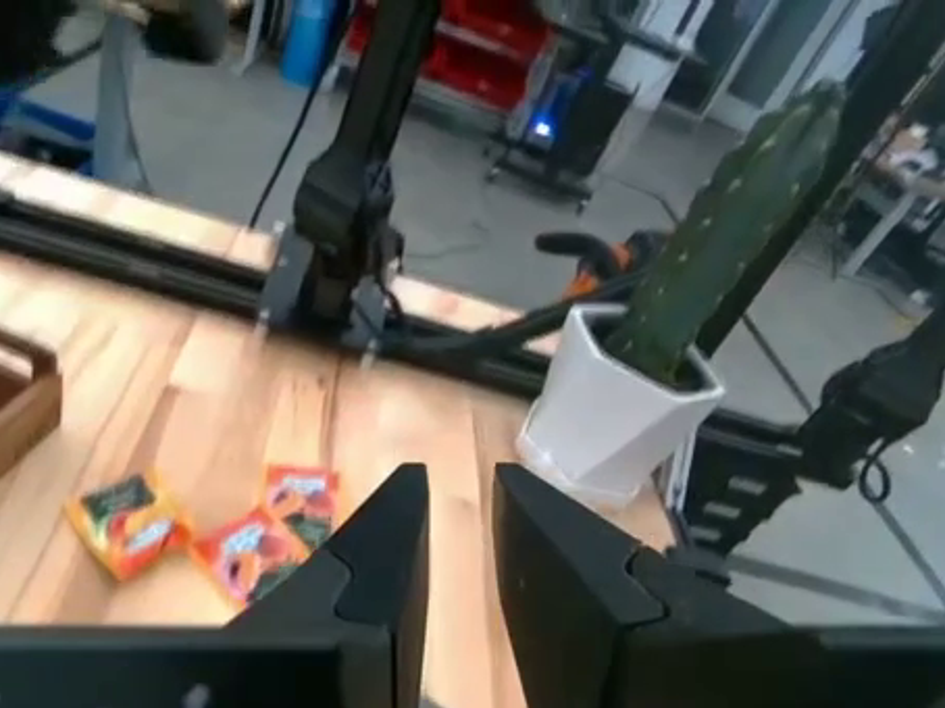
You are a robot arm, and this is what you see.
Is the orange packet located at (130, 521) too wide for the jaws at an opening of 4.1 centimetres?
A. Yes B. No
A
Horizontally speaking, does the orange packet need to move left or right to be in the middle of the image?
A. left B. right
B
